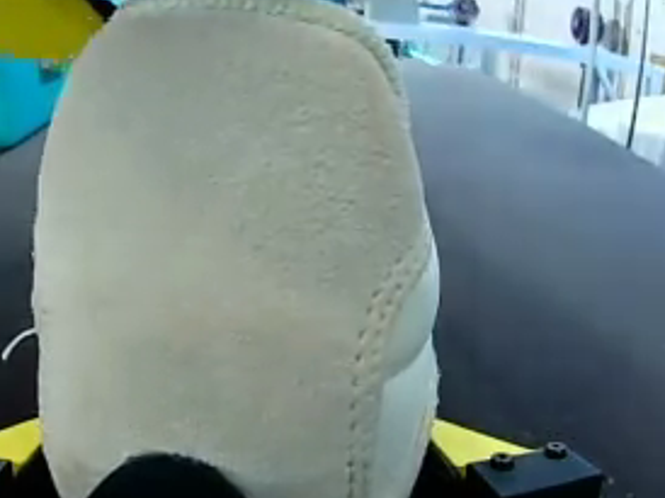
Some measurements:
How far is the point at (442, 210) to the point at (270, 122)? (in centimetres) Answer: 26.7cm
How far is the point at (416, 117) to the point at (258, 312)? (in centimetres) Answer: 51.6cm
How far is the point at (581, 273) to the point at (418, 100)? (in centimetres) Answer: 41.9cm
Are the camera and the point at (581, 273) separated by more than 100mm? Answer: yes
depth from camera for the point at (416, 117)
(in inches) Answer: 21.5in
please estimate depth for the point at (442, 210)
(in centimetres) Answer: 31.8cm
